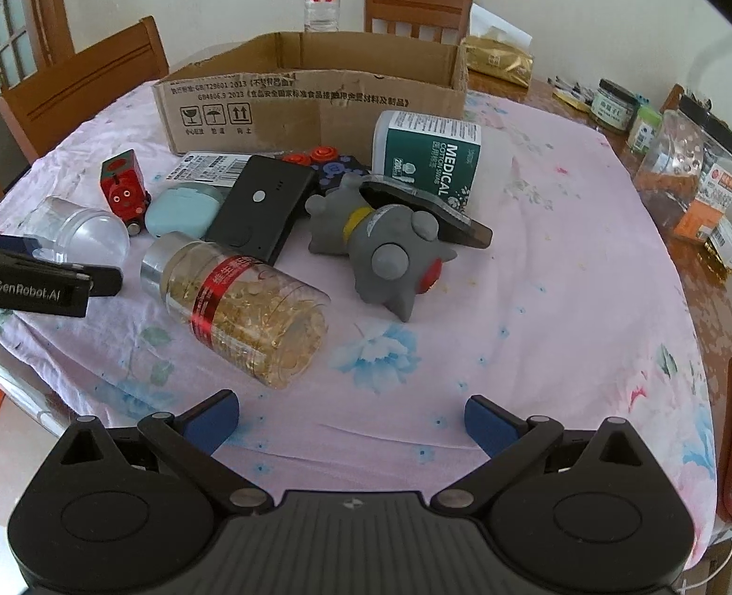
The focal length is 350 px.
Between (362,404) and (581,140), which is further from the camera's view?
(581,140)

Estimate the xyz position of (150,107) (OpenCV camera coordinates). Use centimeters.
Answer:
(-29.3, -26.9, 36.4)

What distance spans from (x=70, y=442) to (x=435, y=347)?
15.4cm

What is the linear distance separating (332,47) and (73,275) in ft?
1.36

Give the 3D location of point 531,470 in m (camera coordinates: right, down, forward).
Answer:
(0.038, 0.039, 0.066)

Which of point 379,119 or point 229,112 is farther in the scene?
point 229,112

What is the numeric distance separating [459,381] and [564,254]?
0.436 ft

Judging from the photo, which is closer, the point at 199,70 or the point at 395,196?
the point at 395,196

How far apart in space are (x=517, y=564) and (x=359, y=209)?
16.5 cm

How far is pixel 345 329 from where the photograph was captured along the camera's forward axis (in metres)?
0.17

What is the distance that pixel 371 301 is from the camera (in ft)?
0.57

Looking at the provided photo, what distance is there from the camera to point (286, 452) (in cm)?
13.3

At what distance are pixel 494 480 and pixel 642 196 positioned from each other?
1.270ft

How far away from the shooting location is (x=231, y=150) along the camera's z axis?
26.0 cm

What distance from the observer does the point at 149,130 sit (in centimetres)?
30.8

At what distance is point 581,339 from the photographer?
0.575 feet

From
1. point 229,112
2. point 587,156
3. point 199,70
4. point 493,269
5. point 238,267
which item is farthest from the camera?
point 587,156

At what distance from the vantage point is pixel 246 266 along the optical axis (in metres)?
0.14

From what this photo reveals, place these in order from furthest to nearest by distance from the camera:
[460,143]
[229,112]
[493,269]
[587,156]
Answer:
[587,156] > [229,112] > [493,269] > [460,143]

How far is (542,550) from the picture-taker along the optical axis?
38 millimetres

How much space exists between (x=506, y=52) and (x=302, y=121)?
0.46 metres

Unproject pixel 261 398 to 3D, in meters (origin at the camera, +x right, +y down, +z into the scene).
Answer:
(-0.046, 0.045, 0.147)

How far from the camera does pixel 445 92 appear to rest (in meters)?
0.19
